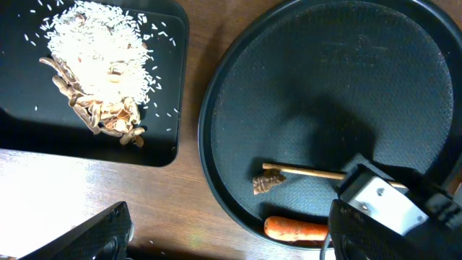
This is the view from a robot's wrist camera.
1. Could you estimate how far the black tray at (x=47, y=130) is from the fingertips of the gripper (cm)? A rough figure will do.
About 32 cm
